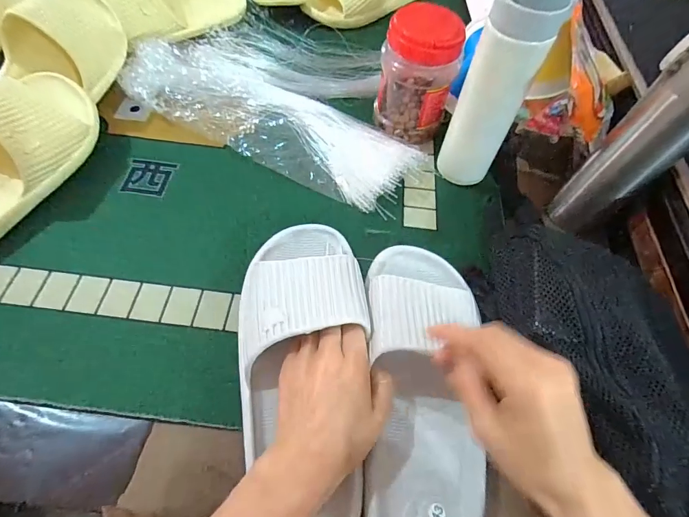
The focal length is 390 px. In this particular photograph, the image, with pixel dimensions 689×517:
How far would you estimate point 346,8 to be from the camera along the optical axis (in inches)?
25.70

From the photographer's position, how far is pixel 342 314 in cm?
31.5

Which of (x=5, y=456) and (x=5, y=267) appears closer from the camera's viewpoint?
(x=5, y=456)

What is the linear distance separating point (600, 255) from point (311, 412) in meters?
0.346

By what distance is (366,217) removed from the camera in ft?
1.485

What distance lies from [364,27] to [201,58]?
0.280 meters

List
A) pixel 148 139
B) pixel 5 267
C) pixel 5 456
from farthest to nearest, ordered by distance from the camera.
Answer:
pixel 148 139
pixel 5 267
pixel 5 456

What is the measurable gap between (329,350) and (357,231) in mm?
178

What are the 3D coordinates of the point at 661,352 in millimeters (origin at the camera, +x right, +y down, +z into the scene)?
(289, 86, 357)

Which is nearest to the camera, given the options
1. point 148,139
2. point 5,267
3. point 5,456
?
point 5,456

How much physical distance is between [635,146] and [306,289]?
0.342 m

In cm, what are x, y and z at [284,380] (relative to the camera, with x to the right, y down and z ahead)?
(-4.7, 9.5, 30.5)

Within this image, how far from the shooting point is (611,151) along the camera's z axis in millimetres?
392

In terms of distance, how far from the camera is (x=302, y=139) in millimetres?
502

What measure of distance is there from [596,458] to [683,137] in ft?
0.957

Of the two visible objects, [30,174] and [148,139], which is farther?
[148,139]

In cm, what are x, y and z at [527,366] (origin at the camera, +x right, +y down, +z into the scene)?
(11.1, 6.5, 23.6)

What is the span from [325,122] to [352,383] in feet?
1.153

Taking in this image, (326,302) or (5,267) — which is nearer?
(326,302)

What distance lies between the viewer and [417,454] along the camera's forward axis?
0.321 m

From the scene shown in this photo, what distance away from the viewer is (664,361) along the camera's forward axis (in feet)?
1.158

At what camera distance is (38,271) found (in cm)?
39.9

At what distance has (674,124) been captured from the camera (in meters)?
0.343
